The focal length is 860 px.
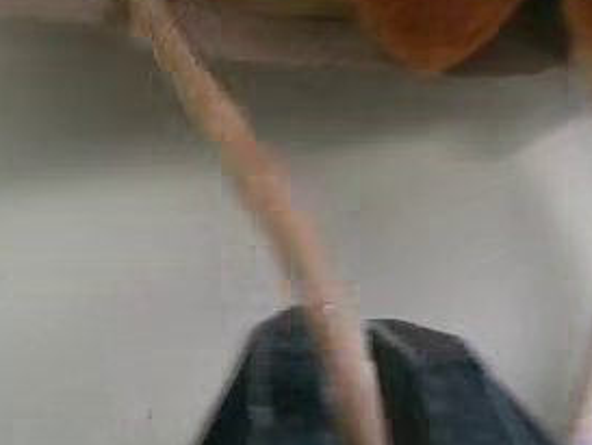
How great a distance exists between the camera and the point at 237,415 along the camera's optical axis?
0.073 m

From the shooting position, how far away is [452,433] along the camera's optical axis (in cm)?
7.1

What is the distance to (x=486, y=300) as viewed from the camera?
0.451 ft

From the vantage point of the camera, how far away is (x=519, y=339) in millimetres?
133

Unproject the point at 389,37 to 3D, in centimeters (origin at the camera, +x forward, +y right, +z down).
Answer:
(13.8, 1.5, -2.9)

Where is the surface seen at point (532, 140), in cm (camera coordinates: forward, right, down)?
(15.7, 4.3, -1.5)

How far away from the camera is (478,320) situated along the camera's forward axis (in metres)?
0.135

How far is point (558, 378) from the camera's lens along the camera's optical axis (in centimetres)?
13.0

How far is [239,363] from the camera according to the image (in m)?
0.080

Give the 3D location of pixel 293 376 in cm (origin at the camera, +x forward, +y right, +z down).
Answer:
(7.7, 0.0, 1.4)

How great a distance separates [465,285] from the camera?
13.9cm

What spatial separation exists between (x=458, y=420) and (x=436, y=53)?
3.11 inches

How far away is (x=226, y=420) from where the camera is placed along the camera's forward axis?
0.073m
